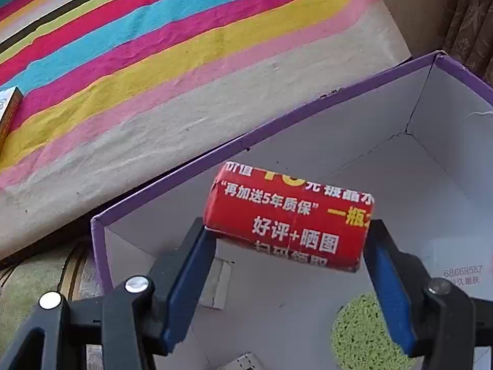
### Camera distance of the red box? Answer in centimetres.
approximately 9.3 centimetres

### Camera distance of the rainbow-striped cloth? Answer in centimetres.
approximately 29.7 centimetres

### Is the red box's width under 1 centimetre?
no

